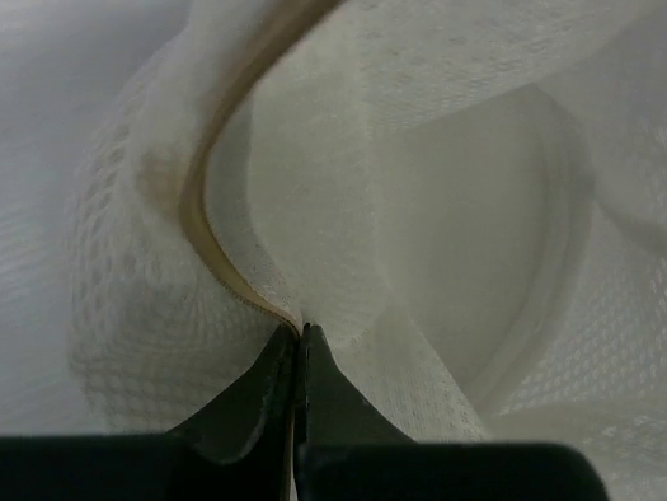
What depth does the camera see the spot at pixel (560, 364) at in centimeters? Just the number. 21
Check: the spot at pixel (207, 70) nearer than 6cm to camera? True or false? false
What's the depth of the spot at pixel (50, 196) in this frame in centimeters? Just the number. 12
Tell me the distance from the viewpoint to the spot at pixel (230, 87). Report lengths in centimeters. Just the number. 12
